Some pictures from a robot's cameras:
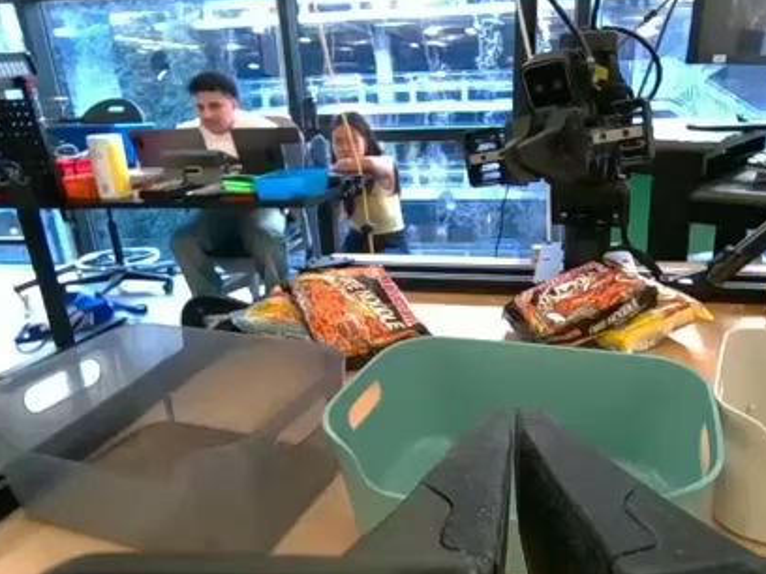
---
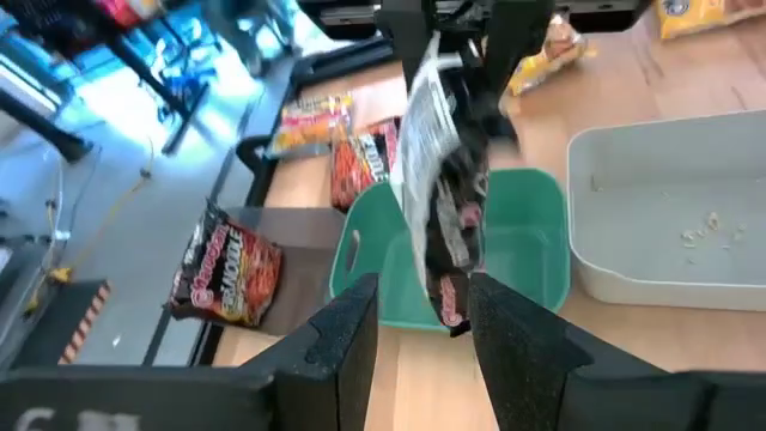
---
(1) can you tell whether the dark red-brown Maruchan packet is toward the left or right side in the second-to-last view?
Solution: right
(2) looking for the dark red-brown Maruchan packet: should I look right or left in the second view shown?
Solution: left
